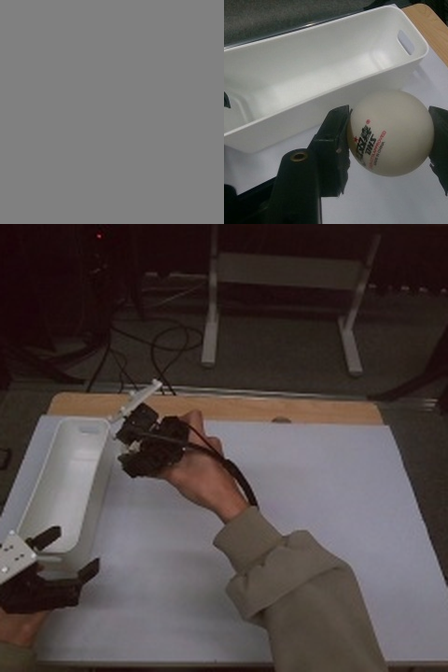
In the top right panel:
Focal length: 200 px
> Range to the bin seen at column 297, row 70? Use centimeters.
32.0 cm
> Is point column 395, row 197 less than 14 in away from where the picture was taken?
yes
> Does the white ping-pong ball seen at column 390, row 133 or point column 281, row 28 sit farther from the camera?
point column 281, row 28
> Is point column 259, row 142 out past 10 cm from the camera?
yes
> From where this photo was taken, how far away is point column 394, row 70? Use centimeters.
24.6 cm
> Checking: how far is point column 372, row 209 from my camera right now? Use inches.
10.3 in
